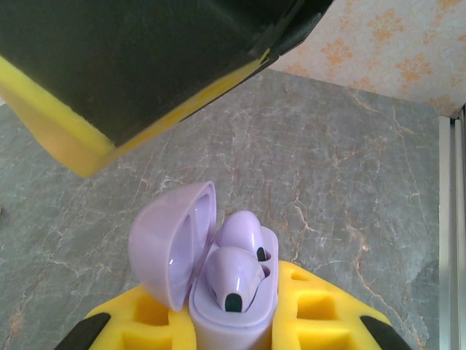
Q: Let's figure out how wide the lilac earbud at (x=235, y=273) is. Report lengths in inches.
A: Approximately 0.5 inches
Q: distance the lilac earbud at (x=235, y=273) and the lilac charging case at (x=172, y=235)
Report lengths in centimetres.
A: Approximately 1.6 centimetres
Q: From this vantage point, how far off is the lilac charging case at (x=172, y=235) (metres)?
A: Approximately 0.060 metres
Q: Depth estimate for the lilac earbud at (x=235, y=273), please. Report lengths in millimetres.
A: Approximately 62 millimetres
